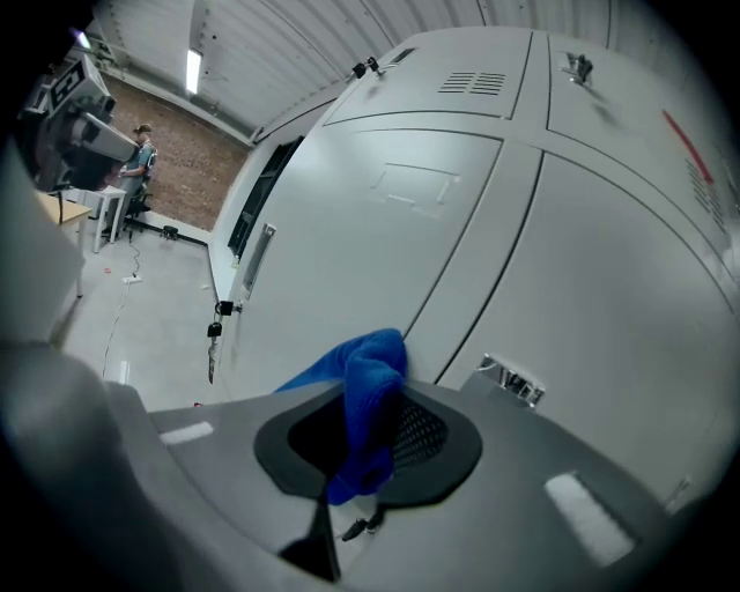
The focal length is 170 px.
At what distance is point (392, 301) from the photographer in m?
0.105

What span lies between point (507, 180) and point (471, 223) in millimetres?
38

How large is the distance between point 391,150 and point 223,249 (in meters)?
3.608

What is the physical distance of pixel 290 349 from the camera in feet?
0.473

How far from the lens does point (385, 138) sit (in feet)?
0.427

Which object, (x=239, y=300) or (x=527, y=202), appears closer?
(x=527, y=202)

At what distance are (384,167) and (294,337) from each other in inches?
6.46

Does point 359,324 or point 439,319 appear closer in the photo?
point 439,319

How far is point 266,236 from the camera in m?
0.203

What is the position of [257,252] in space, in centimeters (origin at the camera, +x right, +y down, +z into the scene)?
(-16.2, -5.4, 21.0)

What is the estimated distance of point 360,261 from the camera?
12.1 cm

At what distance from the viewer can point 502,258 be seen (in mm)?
78

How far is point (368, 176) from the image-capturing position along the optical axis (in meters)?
0.131

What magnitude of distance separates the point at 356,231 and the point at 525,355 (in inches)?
5.14

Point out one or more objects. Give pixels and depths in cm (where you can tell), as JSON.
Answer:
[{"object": "cloth", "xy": [361, 398]}, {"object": "person", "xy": [141, 161]}, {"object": "door", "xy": [371, 220], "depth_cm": 12.2}]

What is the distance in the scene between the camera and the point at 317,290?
0.451ft

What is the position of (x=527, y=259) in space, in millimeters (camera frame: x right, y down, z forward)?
(78, -17, 71)

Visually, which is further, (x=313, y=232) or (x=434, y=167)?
(x=313, y=232)
